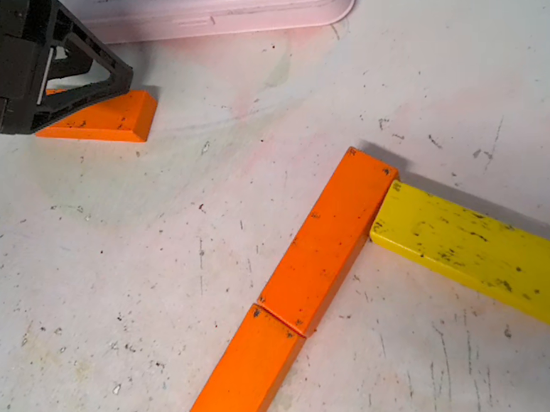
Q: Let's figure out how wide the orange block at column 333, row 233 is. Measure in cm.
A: Just about 3.0 centimeters.
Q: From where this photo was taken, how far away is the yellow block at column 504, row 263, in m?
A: Close to 0.212 meters.
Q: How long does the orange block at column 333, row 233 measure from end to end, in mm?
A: 88 millimeters or so.
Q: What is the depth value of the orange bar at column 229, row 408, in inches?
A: Roughly 8.7 inches from the viewpoint.
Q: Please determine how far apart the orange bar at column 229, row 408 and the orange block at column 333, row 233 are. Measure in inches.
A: Roughly 3.5 inches.
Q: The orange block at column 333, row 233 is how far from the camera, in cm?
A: Somewhere near 23.8 centimeters.
